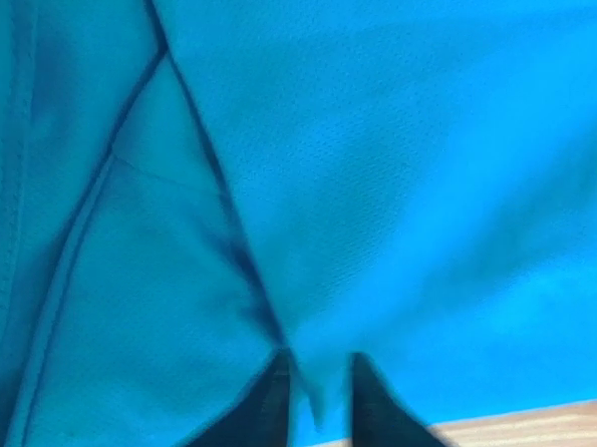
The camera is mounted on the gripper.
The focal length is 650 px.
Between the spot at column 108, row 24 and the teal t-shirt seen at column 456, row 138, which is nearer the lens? the spot at column 108, row 24
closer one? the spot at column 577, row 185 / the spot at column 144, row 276 the spot at column 144, row 276
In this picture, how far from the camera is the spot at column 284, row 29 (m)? 0.159 m
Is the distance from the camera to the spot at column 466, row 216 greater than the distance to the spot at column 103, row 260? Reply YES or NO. YES
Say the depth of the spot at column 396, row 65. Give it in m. 0.173 m
